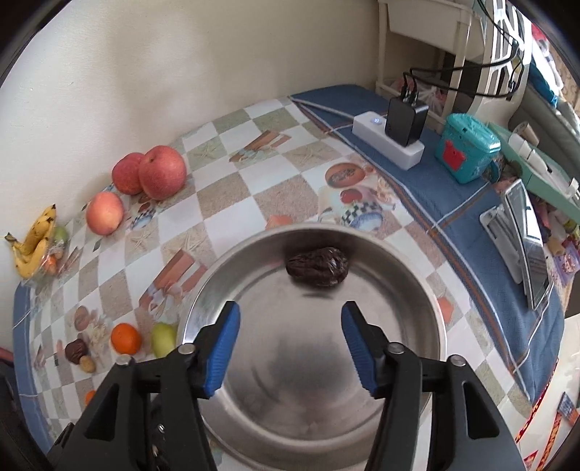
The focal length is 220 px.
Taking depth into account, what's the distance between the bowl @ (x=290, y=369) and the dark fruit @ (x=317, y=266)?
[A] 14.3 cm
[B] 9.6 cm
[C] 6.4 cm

[B] 9.6 cm

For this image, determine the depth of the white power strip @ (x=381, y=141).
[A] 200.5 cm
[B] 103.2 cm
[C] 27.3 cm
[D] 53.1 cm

[C] 27.3 cm

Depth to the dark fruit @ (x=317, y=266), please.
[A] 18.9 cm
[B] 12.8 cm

[A] 18.9 cm

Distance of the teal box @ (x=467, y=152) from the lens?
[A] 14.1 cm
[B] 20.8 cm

[B] 20.8 cm

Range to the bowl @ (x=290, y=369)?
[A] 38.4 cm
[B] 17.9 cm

[B] 17.9 cm

